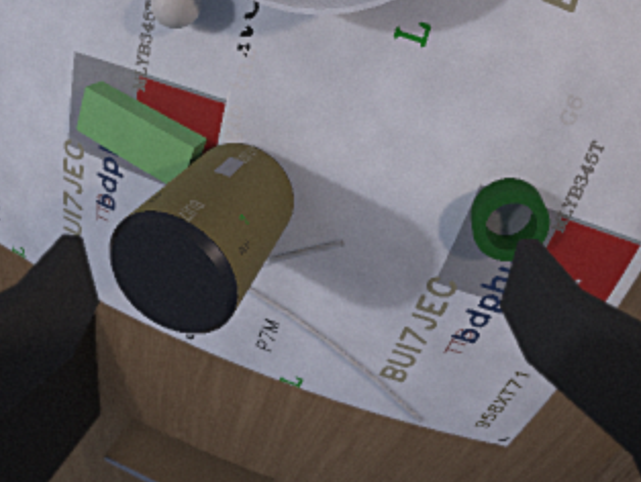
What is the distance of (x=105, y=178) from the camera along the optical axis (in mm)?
345

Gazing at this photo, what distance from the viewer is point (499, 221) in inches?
11.53

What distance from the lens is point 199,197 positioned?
0.232 metres

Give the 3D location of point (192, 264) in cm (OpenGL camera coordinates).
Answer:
(-5.9, -1.2, -21.9)

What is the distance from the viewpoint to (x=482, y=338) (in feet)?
1.121

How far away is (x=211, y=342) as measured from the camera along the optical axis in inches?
15.96

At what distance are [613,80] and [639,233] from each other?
0.108 meters

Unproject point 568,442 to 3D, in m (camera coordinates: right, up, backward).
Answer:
(0.778, -0.672, -1.309)

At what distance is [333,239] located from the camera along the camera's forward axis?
0.325 m

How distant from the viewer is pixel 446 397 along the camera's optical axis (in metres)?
0.380

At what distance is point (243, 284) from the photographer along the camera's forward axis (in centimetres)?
23.5
